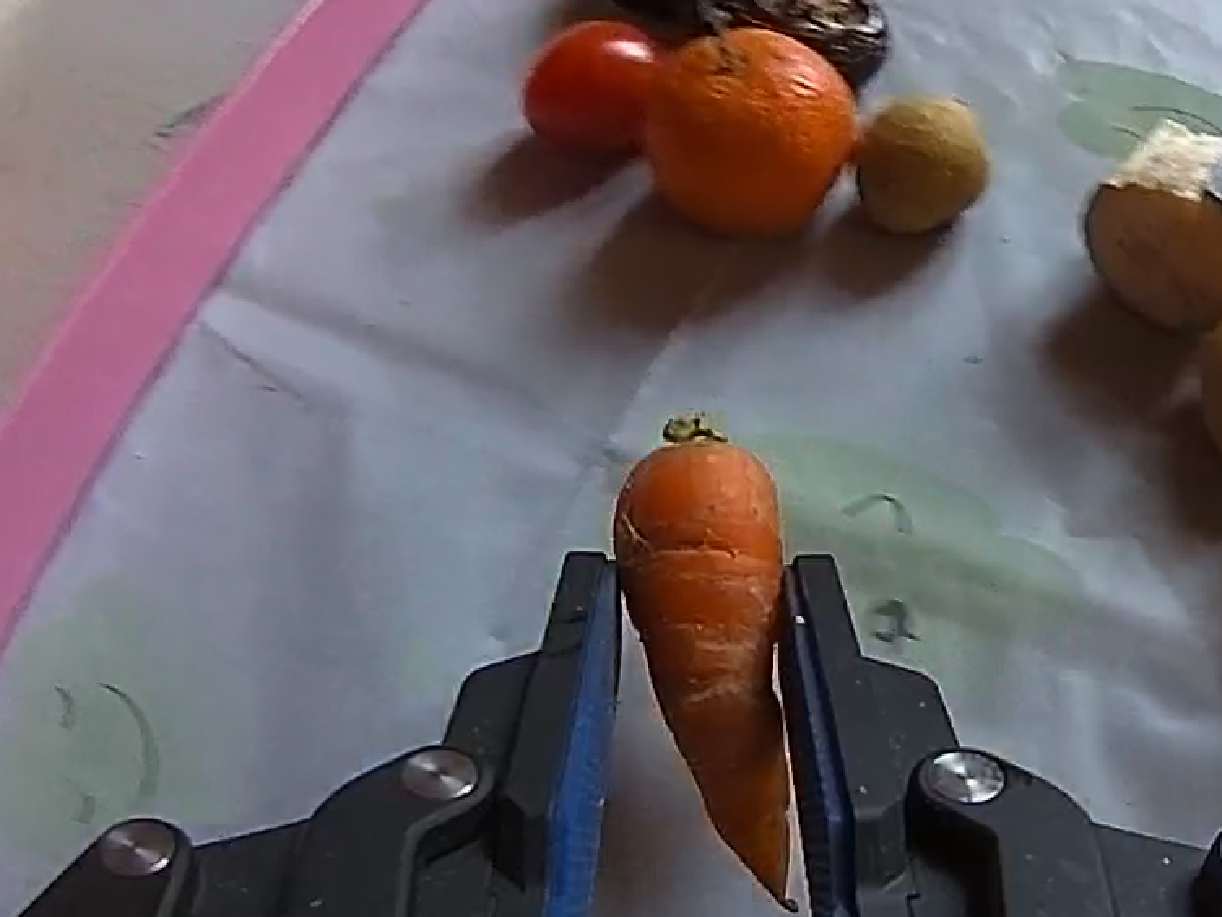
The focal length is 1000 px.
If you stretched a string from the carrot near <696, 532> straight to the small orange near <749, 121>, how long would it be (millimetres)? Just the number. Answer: 80
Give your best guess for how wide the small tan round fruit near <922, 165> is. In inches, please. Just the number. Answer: 1.0
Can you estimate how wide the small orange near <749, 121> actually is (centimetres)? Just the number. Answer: 3.7
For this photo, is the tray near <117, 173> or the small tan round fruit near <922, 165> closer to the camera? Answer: small tan round fruit
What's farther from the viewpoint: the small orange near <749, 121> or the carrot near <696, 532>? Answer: small orange
